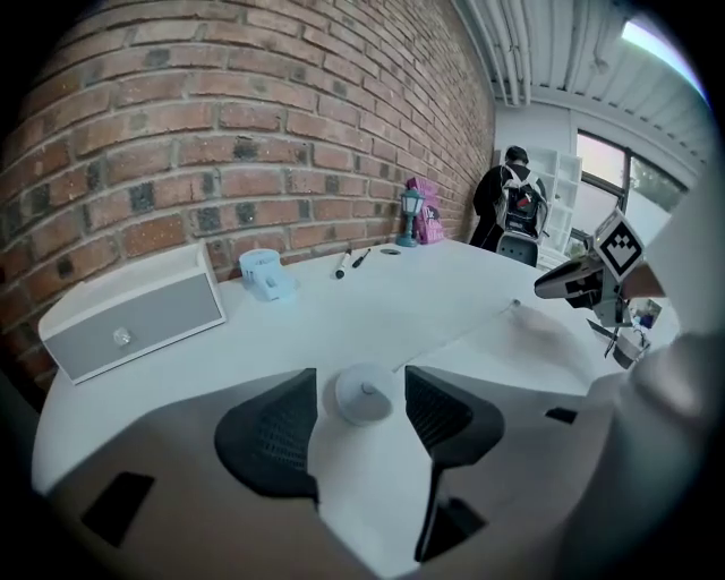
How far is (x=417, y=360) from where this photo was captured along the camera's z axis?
0.511ft

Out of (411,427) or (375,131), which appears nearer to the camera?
(411,427)

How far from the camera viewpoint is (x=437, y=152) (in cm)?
62.5

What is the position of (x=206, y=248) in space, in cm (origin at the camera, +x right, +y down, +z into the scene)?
(-25.9, -6.6, 22.8)

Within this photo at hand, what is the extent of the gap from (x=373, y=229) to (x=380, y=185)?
13.6 cm

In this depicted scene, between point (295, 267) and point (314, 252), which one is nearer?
point (295, 267)

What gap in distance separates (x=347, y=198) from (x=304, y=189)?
0.122 metres

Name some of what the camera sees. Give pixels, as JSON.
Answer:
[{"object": "tape measure", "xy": [364, 392]}]

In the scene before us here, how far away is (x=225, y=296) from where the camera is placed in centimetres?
22.5

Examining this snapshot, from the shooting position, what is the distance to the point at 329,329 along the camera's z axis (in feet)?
0.619

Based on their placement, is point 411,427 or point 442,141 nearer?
point 411,427

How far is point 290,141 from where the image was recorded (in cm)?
25.2

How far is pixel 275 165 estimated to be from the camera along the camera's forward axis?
257mm

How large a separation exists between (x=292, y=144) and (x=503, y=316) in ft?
1.582

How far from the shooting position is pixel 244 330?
171mm

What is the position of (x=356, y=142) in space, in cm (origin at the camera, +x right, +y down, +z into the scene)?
(-1.0, -36.1, 34.7)

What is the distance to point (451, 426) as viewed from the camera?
0.169ft

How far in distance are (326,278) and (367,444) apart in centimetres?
25.3
